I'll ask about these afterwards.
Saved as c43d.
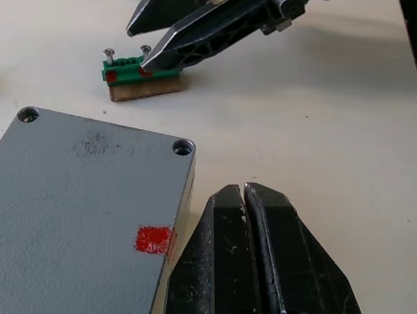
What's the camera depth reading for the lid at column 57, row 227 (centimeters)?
I'd estimate 12cm.
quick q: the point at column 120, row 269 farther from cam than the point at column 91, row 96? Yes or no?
no
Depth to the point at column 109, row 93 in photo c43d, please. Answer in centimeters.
About 22cm from the camera.
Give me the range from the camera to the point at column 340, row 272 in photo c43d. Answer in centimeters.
Looks like 7cm.
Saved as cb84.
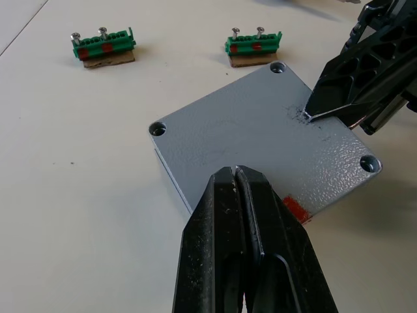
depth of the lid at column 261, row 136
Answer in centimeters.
11cm or so.
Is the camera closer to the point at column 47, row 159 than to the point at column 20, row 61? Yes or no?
yes
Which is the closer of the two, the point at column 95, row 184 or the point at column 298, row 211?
The point at column 298, row 211 is nearer the lens.
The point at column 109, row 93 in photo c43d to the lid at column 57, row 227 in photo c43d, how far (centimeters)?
approx 12cm
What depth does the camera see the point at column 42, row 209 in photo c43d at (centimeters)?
12cm, roughly.
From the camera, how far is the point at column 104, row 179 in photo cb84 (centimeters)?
17cm from the camera.
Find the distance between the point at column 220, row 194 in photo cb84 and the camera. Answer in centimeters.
It's roughly 7cm from the lens.
